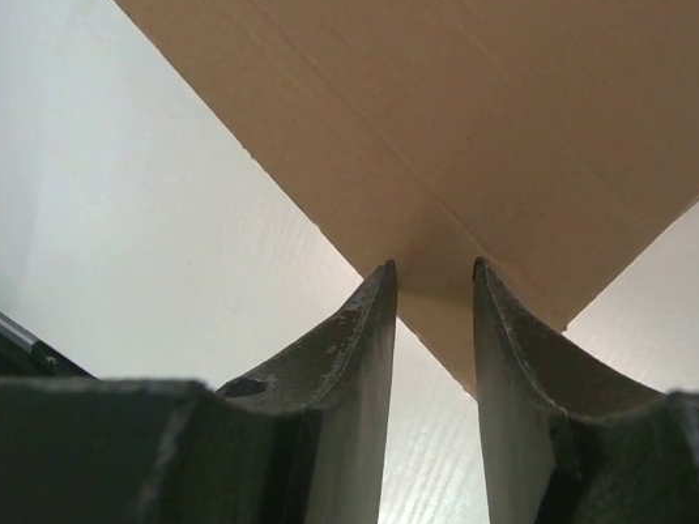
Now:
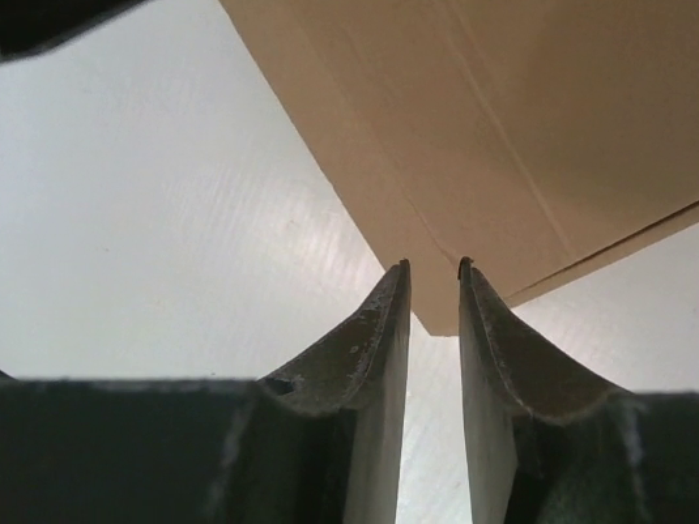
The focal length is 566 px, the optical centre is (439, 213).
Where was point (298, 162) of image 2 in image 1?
hidden
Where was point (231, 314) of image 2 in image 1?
[302, 320]
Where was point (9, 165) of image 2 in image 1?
[106, 187]
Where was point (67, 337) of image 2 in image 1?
[152, 344]
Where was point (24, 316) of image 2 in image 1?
[115, 326]
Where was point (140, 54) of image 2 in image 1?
hidden
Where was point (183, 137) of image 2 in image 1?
hidden
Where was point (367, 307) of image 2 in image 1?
on the gripper
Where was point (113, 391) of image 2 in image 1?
on the gripper
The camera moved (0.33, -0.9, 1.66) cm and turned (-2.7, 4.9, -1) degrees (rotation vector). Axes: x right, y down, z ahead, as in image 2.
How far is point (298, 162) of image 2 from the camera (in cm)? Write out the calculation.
Match in image 1: hidden, so can't triangulate
Depth by eye: about 25.0 cm
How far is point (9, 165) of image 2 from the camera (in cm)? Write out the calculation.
Match in image 1: (106, 187)
Lens distortion: small
With the camera's turn undone = (106, 187) rotated by (2.7, -4.9, 1) degrees = (37, 151)
Disparity in x = 37 - 9 = 28 px
Pixels from centre = 37 - 439 = -402 px
Depth = (focal length * move right - pixels from centre * move ahead) / disparity = (566 * 0.33 - (-402) * 1.66) / 28 = (186.78 - (-667.32)) / 28 = 854.1 / 28 = 30.5 cm
